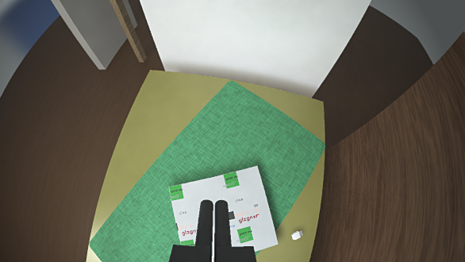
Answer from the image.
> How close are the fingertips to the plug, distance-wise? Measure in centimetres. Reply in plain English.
The distance from the fingertips to the plug is 38.3 cm.
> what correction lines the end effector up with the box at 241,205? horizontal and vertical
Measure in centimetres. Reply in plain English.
Relative to where the gripper currently aims, the box lies 6.4 cm right and 17.6 cm down.
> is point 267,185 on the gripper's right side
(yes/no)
yes
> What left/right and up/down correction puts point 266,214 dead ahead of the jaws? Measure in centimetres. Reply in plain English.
Getting the TCP in line with point 266,214 takes 12.3 cm right and 19.5 cm down.
